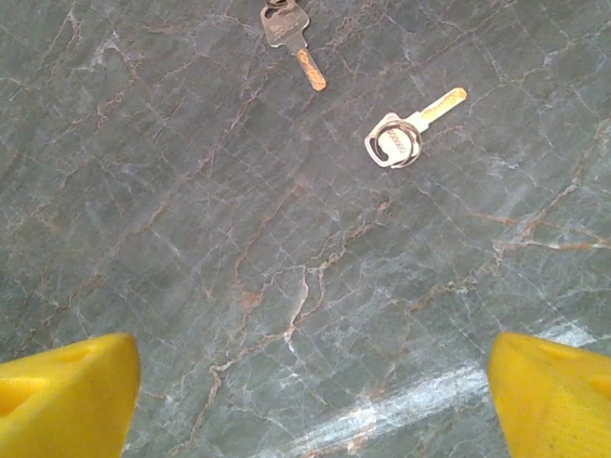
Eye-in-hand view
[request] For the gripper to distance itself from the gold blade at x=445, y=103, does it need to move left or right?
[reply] Left.
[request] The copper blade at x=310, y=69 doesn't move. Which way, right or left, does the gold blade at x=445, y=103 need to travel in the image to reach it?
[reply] Left.
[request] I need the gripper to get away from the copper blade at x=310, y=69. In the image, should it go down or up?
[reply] Down.
